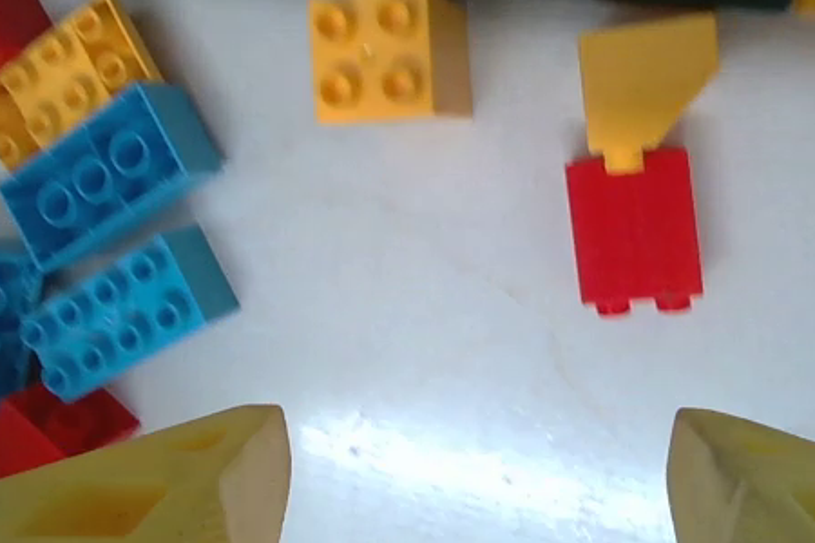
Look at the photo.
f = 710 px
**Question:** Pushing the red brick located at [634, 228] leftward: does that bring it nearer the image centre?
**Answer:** yes

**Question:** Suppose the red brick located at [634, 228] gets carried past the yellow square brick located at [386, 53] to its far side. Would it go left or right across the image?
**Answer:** left

